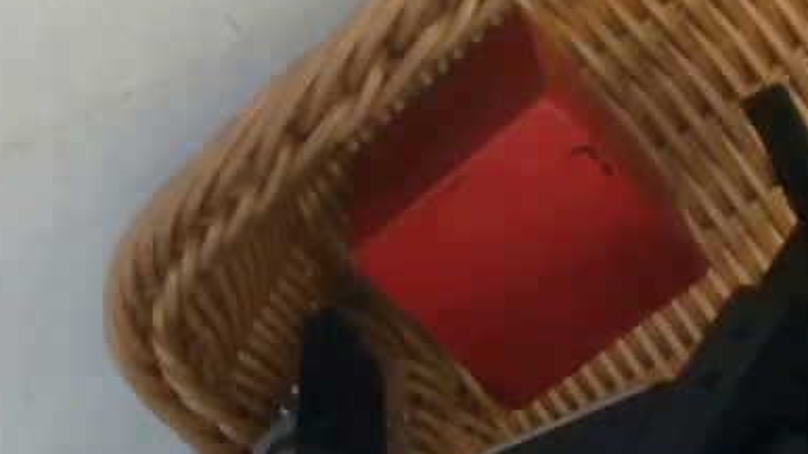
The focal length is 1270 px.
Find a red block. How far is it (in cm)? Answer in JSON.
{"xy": [518, 220], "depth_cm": 23.1}
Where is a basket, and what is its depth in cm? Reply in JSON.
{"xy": [199, 279], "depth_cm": 24.7}
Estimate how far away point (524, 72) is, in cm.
23.1
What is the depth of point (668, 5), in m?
0.265
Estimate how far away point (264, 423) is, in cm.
26.6
